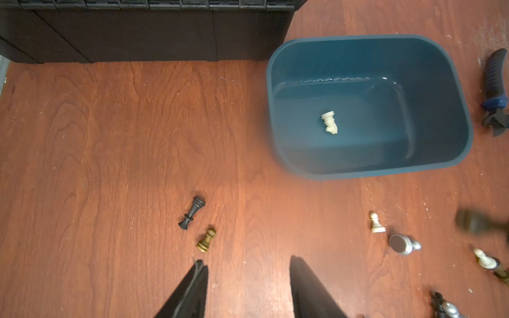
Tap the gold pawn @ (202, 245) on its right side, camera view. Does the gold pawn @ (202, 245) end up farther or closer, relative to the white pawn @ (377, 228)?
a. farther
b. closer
a

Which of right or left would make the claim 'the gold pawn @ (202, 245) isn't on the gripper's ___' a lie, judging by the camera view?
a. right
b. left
b

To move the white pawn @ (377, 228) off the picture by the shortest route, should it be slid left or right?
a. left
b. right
b

